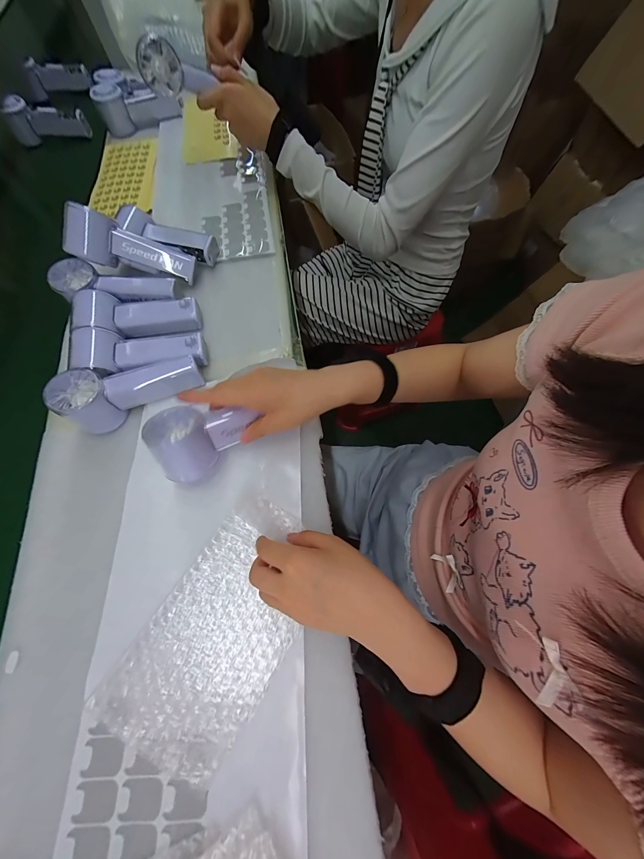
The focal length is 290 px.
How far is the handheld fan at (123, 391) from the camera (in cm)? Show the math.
Opposite edges: (44, 402), (203, 384)
Physical size ≈ 19.2 cm
Size in pixels = sqrt((203 - 44)^2 + (402 - 384)^2) = 160 px
Distance = focal length * physical size / size in pixels = 290 * 19.2 / 160 = 34.8 cm
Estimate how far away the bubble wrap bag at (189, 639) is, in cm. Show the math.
Opposite edges: (296, 521), (124, 744)
Physical size ≈ 26.4 cm
Size in pixels = sqrt((296 - 124)^2 + (744 - 521)^2) = 282 px
Distance = focal length * physical size / size in pixels = 290 * 26.4 / 282 = 27.1 cm
